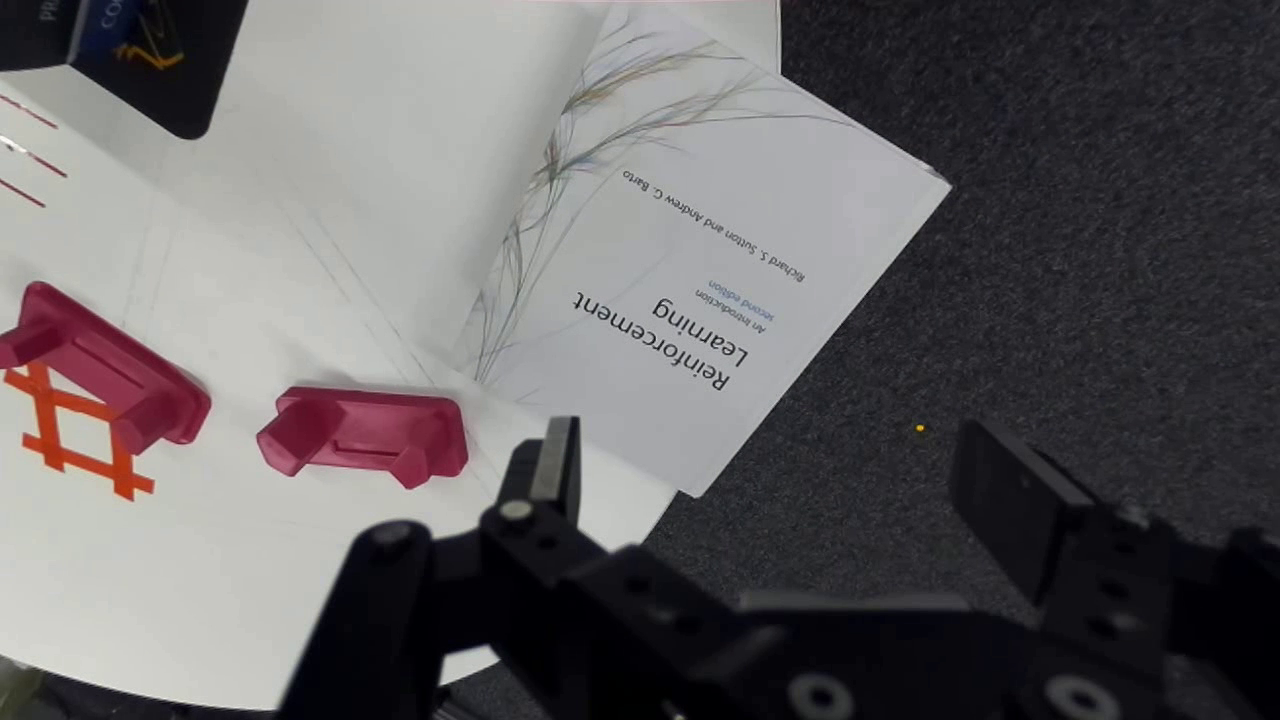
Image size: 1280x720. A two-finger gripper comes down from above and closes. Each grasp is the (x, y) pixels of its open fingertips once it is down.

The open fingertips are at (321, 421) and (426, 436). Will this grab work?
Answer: No

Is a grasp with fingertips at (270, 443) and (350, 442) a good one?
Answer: Yes

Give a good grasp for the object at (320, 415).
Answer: [[367, 381], [378, 472]]

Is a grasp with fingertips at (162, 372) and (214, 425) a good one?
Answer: No

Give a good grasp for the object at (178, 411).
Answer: [[136, 386], [189, 437]]

